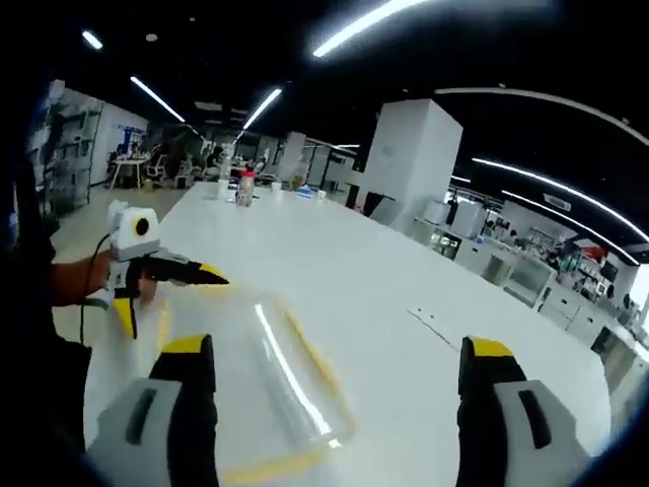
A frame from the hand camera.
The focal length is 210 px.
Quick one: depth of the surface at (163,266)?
~22.3 centimeters.
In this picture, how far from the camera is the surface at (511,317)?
~48.8 centimeters.
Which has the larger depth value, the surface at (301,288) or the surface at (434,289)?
The surface at (434,289).
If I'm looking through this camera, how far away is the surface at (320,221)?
~102.1 centimeters.
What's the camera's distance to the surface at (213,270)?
~26.2 centimeters.
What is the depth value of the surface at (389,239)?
~102.3 centimeters.
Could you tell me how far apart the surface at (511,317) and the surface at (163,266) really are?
~86.7 centimeters.
